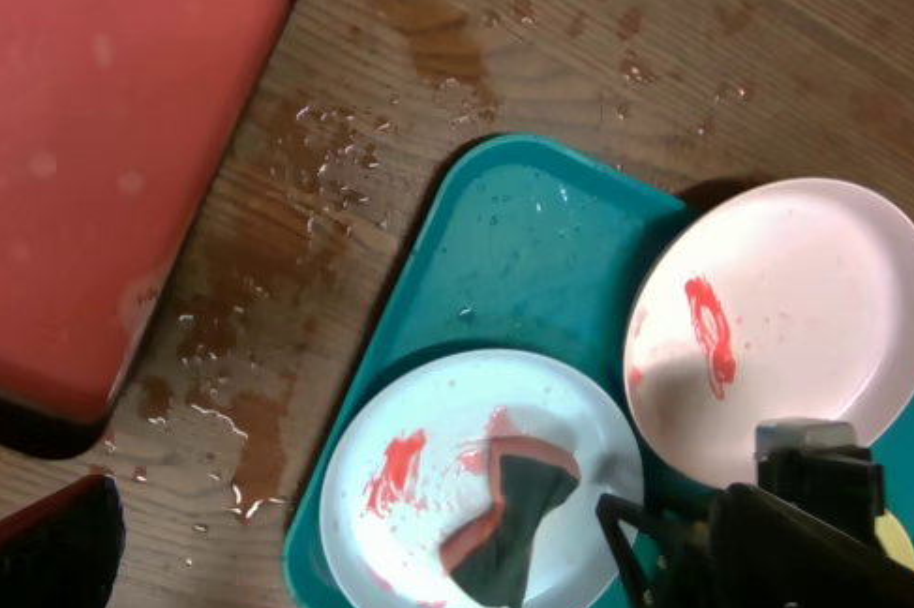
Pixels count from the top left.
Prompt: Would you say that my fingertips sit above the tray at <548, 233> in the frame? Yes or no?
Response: no

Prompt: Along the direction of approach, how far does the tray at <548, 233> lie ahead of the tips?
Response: approx. 250 mm

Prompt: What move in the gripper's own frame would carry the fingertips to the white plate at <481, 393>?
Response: right by 36 mm, then down by 132 mm, then forward by 219 mm

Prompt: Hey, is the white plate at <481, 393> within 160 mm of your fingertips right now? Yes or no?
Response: no

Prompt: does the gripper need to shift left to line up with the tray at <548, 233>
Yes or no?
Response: no

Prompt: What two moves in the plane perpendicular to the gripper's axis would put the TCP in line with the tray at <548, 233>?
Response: right by 73 mm, then down by 47 mm

